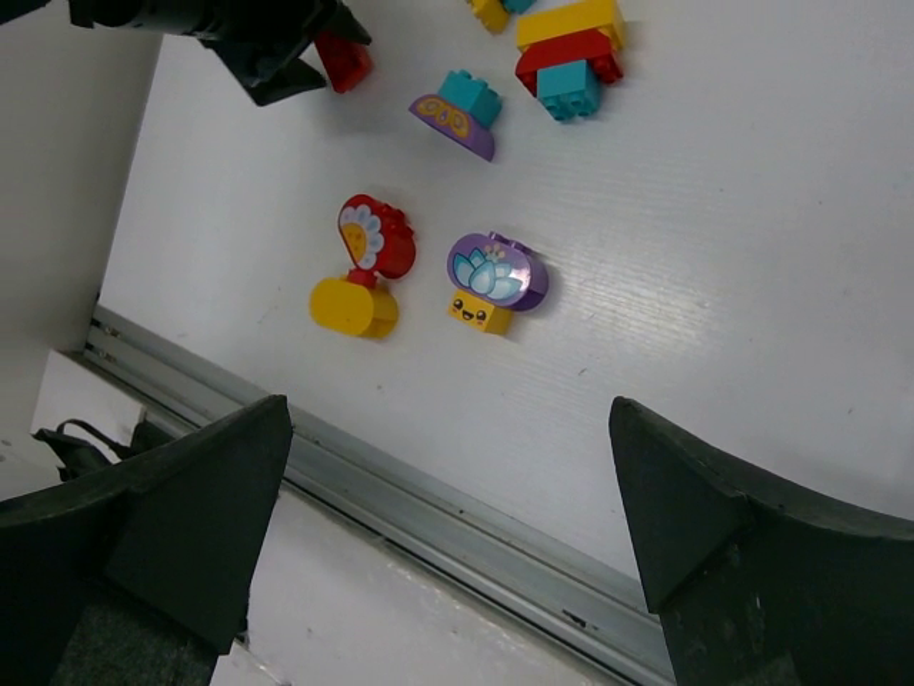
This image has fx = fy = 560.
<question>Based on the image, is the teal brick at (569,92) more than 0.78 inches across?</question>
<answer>Yes</answer>
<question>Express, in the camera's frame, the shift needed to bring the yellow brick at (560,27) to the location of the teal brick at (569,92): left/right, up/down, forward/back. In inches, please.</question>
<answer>right 0.2, down 1.7, back 0.2</answer>
